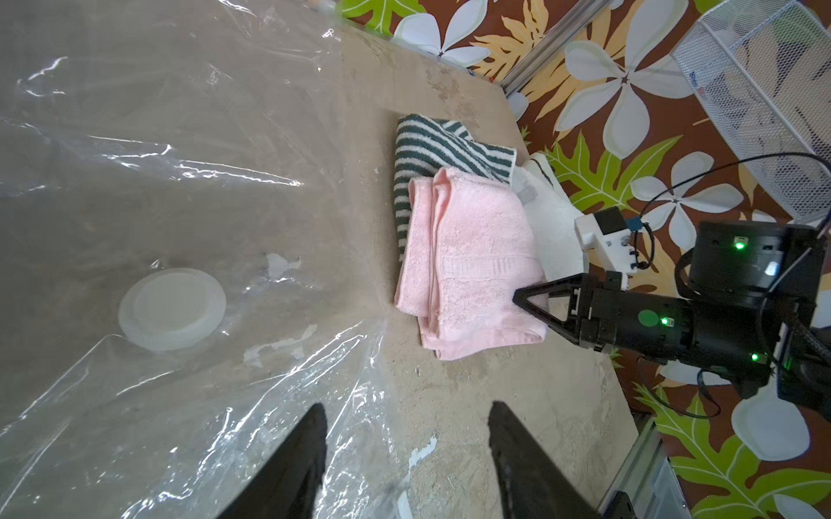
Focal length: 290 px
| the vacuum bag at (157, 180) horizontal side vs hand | left |
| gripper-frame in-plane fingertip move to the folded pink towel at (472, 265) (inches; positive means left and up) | -2.6, -2.6 |
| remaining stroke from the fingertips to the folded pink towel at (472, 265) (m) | 0.217 |
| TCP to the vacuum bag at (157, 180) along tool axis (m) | 0.165 |
